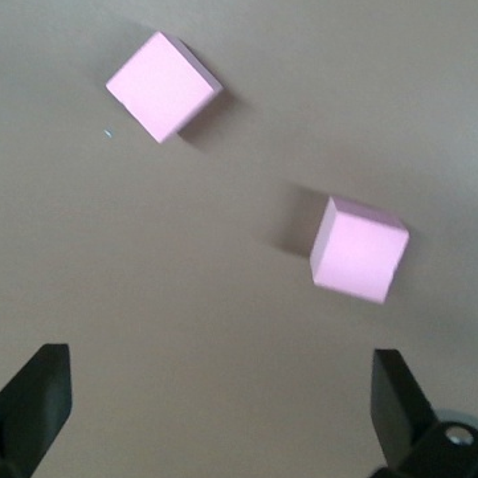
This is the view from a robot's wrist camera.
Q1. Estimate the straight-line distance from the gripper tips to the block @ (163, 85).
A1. 26.9 cm

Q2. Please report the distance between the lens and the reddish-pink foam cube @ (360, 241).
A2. 40.6 cm

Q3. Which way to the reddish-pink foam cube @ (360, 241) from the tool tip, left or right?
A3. Right

